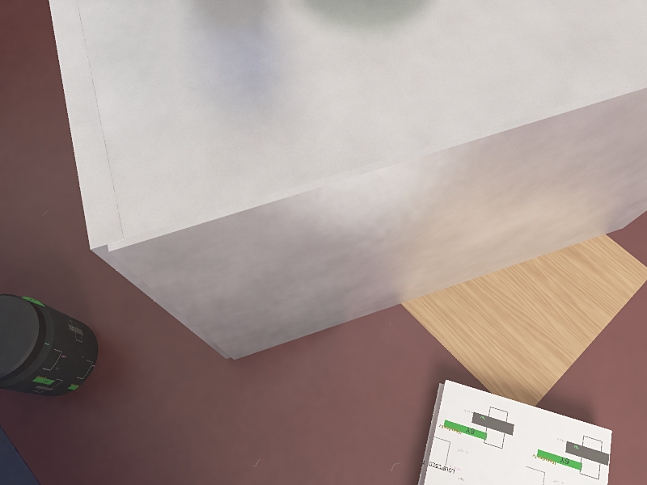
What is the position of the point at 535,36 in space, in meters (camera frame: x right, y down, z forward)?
(0.113, -0.109, 0.260)

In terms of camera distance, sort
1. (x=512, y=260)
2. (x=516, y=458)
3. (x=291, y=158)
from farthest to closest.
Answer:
(x=512, y=260) > (x=516, y=458) > (x=291, y=158)

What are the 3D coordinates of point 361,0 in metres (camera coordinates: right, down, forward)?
(0.021, -0.135, 0.272)

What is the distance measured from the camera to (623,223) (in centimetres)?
52.2

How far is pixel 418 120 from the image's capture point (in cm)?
24.1

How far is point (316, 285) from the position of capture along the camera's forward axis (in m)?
0.362

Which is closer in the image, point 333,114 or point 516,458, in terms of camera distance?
point 333,114

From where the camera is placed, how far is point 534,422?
441mm

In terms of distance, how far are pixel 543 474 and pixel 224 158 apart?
39.0cm

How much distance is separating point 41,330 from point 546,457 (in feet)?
1.462

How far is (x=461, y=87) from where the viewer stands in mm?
248

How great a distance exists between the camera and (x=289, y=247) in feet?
0.919

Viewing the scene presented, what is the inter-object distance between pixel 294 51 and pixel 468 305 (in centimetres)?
34.8

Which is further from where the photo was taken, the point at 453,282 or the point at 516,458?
the point at 453,282

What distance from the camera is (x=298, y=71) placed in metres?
0.253

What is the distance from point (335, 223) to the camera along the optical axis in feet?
0.888

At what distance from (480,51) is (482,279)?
1.031ft

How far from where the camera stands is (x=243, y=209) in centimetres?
22.3

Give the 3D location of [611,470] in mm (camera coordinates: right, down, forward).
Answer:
(266, 211, 452)

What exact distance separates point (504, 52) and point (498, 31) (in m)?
0.014

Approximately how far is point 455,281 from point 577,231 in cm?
12.7

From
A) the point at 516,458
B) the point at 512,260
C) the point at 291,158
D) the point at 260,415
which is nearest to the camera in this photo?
the point at 291,158
